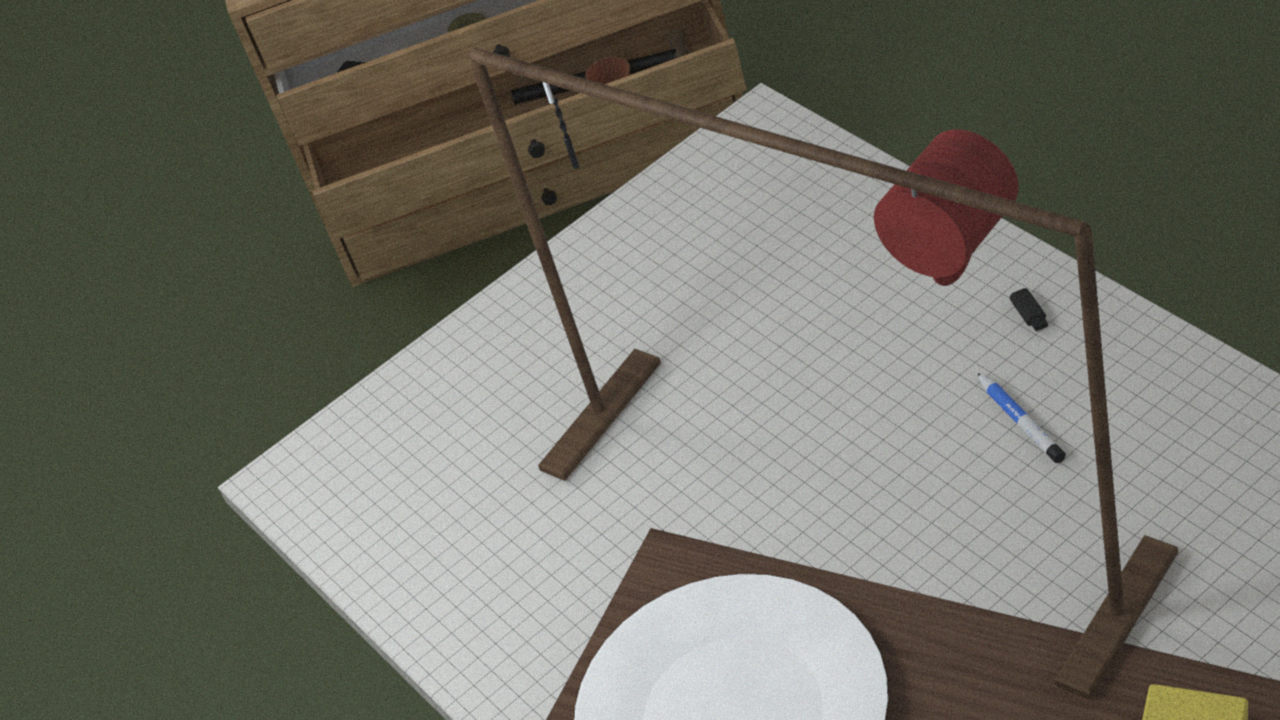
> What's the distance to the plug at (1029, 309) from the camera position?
It's about 1.92 metres away.
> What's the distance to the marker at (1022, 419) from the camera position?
It's about 1.83 metres away.
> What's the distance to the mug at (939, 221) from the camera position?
It's about 1.45 metres away.
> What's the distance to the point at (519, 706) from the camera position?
It's about 1.76 metres away.
